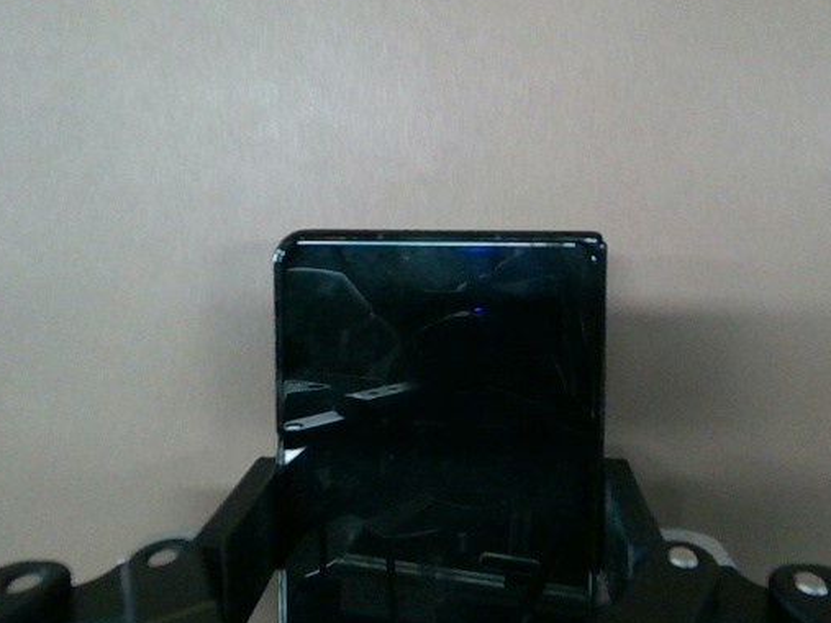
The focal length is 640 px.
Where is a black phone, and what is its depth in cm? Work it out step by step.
Location: (441, 354)
Opposite edges: (277, 430), (602, 430)
Size in pixels = 602 - 277 = 325 px
Actual size ≈ 6.9 cm
Distance = focal length × actual size / size in pixels = 640 × 6.9 / 325 = 13.6 cm
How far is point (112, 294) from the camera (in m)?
0.16
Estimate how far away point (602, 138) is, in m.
0.16
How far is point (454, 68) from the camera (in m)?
0.16
